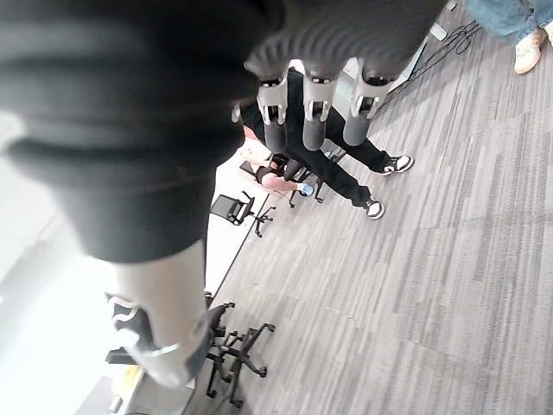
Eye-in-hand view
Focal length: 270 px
Q1. Quick one: depth of the point at (274,363)?
(A) 3.606 m
(B) 0.805 m
(C) 1.703 m
A1. (C) 1.703 m

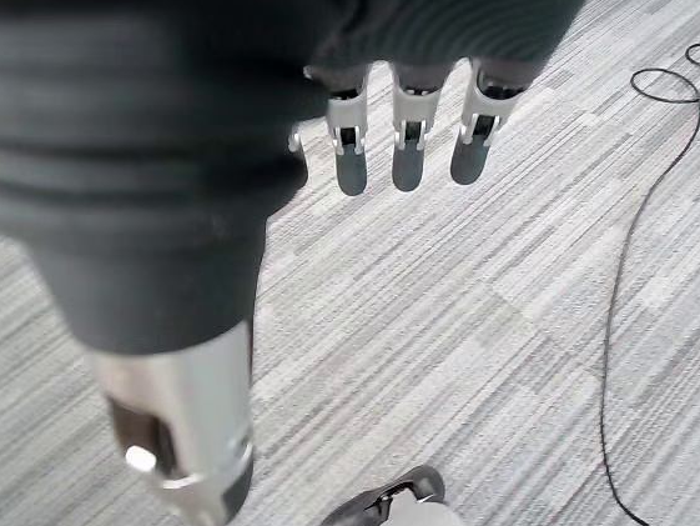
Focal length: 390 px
Q2. Quick one: depth of the point at (407,243)?
(A) 0.322 m
(B) 0.704 m
(C) 0.147 m
A2. (B) 0.704 m

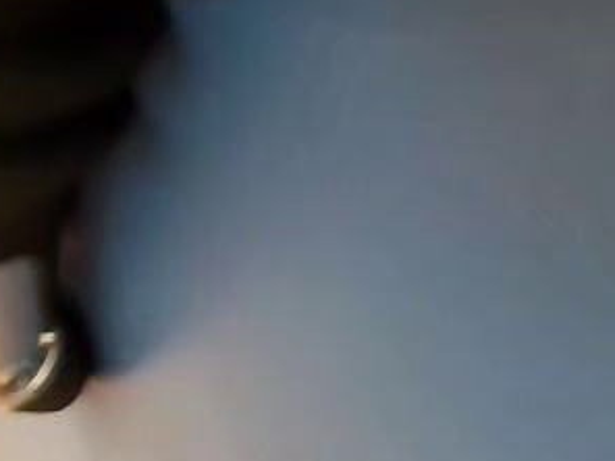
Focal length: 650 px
Q3. Quick one: depth of the point at (483,300)?
(A) 0.050 m
(B) 0.027 m
A3. (A) 0.050 m

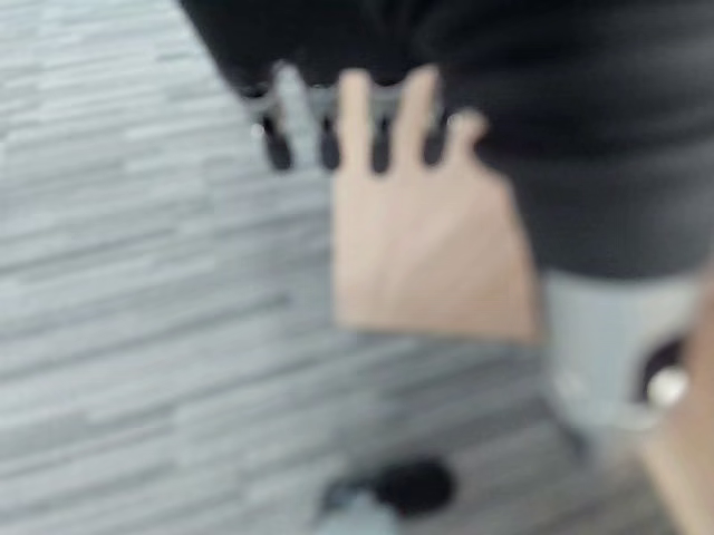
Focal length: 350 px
Q4. Quick one: depth of the point at (148,117)?
(A) 3.222 m
(B) 0.761 m
(C) 1.566 m
(D) 0.370 m
A4. (B) 0.761 m

